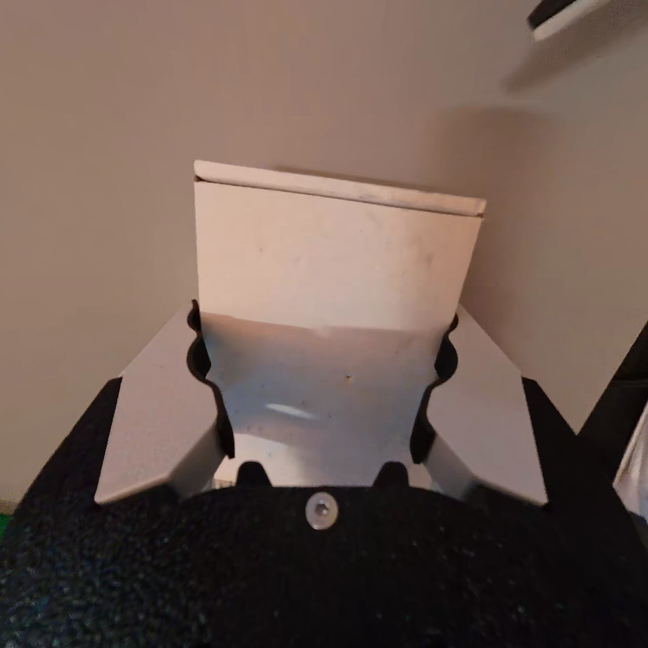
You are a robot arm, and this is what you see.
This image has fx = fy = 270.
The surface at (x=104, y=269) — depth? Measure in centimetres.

16.9 centimetres.

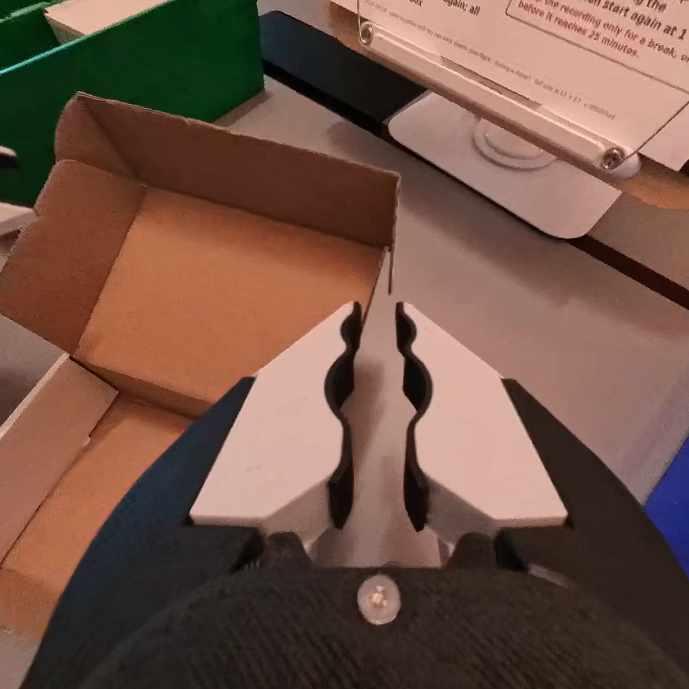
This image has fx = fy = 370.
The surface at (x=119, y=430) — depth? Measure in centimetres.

24.7 centimetres.

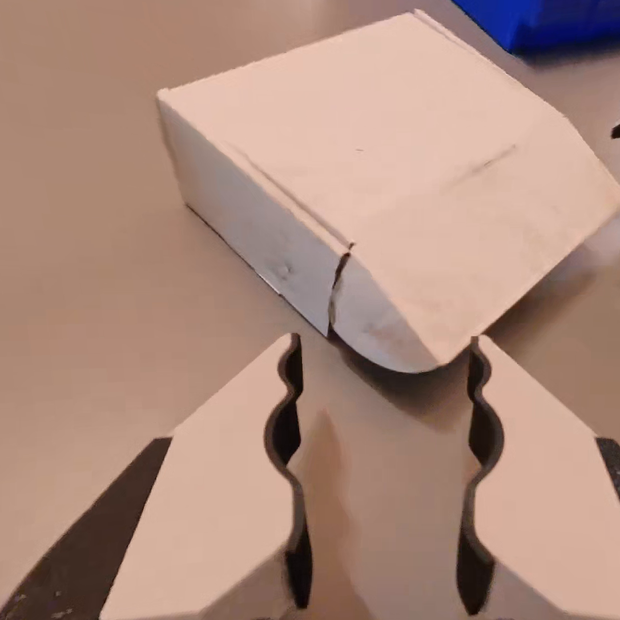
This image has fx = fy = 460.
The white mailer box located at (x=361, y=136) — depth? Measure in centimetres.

19.9 centimetres.

